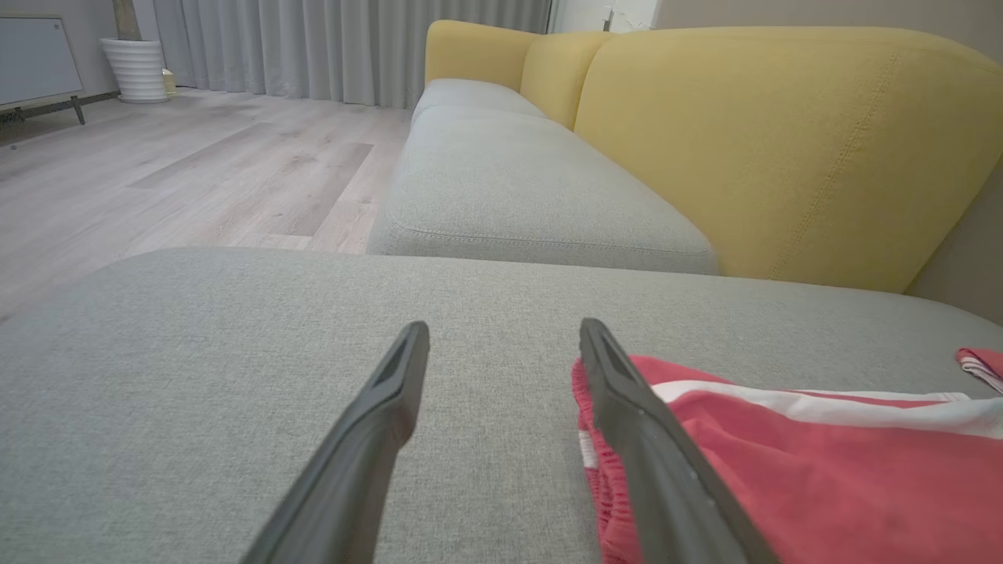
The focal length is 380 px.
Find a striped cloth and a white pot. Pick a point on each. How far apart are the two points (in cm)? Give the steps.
Striped cloth: at (858, 471), depth: about 18.9 cm
White pot: at (134, 56), depth: about 226.4 cm
Offset in the image plane: about 296.7 cm
Depth offset = 226.4 - 18.9 = 207.5 cm
Total distance = sqrt(offset in the image plane^2 + depth offset^2) = sqrt(296.7^2 + 207.5^2) = 362.1 cm
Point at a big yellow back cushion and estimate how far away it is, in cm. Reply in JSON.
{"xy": [809, 134], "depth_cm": 52.4}
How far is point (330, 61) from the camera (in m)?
3.07
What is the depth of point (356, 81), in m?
3.18
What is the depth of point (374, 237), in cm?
57.3
